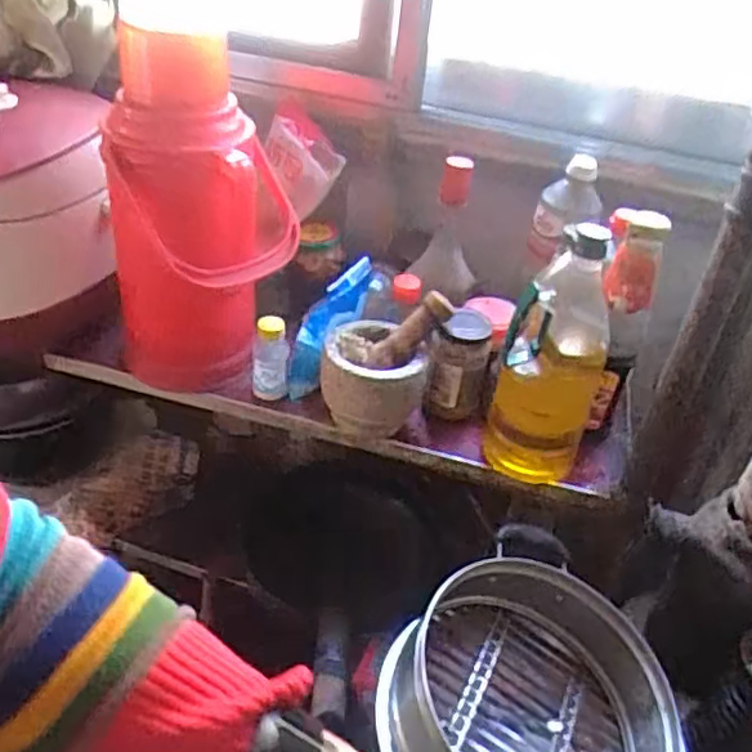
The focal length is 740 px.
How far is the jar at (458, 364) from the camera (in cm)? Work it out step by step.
Opposite edges: (466, 307), (452, 421)
Actual span ≈ 13.1 cm
Apparent span = sqrt((466 - 452)^2 + (421 - 307)^2) = 115 px
Depth = focal length * actual span / apparent span = 740 * 13.1 / 115 = 84.3 cm
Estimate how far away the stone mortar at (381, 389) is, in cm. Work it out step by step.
Opposite edges: (375, 320), (375, 437)
Actual span ≈ 13.2 cm
Apparent span = 437 - 320 = 117 px
Depth = focal length * actual span / apparent span = 740 * 13.2 / 117 = 83.5 cm
